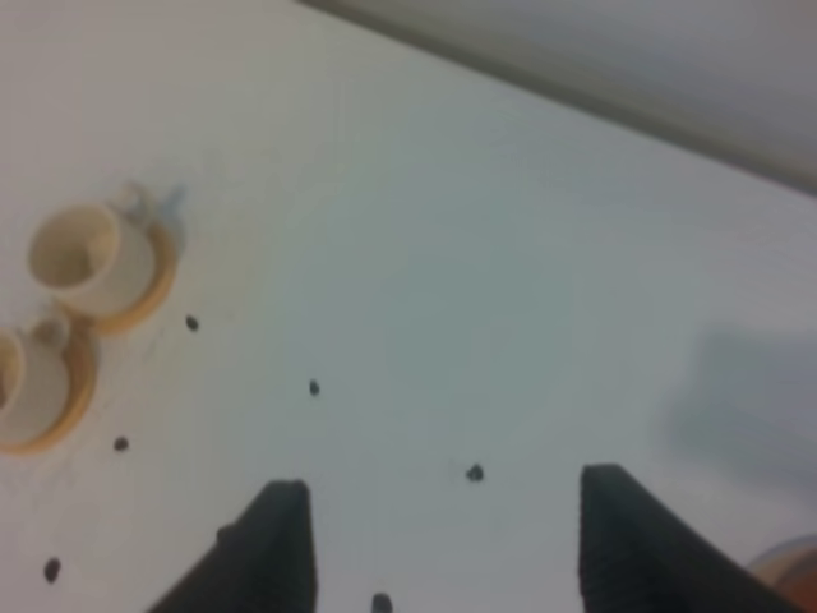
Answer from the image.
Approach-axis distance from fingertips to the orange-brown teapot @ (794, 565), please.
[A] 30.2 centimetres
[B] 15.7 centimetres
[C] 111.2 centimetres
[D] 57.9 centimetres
B

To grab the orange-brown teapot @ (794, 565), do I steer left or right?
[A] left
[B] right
B

